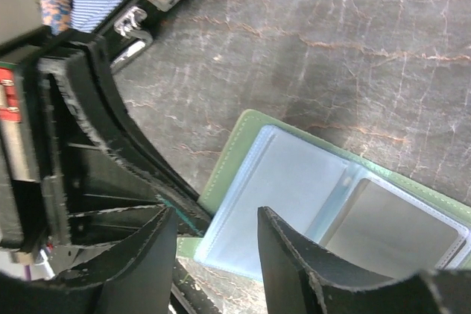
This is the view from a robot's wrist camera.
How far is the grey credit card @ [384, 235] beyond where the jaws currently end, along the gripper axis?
9 mm
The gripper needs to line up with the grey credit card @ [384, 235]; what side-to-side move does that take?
96 mm right
